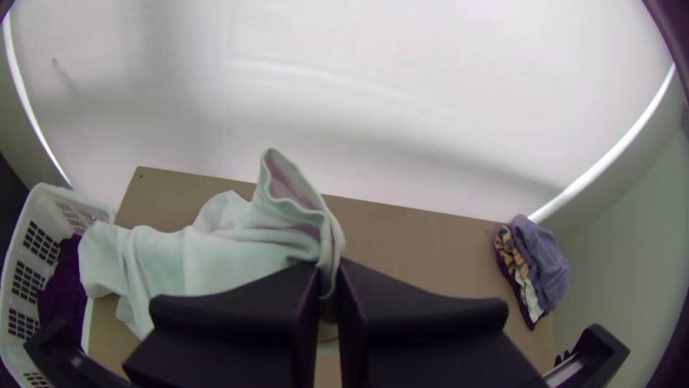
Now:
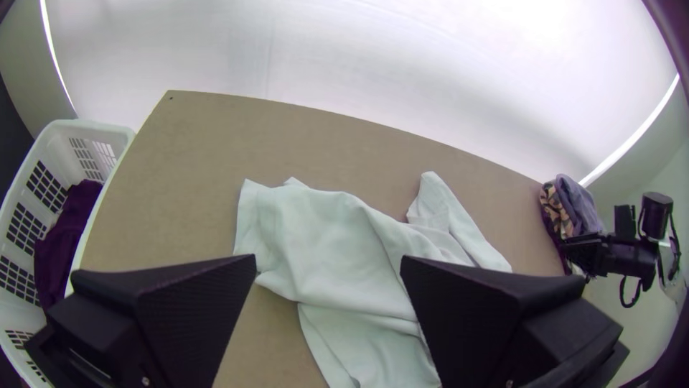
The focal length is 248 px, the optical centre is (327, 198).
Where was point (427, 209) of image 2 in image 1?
hidden
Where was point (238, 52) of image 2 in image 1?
[195, 133]
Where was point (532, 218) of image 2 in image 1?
[486, 262]
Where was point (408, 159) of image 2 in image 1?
[354, 229]
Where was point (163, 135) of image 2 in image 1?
[139, 217]
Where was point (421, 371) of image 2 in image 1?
out of view
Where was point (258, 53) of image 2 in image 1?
[212, 134]
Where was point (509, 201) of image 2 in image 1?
[460, 251]
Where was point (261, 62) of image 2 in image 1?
[217, 141]
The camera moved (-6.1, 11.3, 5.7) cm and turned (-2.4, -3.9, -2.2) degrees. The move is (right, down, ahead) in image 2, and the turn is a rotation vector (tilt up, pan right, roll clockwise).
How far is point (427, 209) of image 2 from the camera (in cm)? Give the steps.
Same point in image 1: hidden, so can't triangulate
Estimated depth ≈ 35.8 cm
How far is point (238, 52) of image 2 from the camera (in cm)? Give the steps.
Same point in image 1: (195, 133)
Lens distortion: too large to triangulate
Estimated depth ≈ 37.6 cm
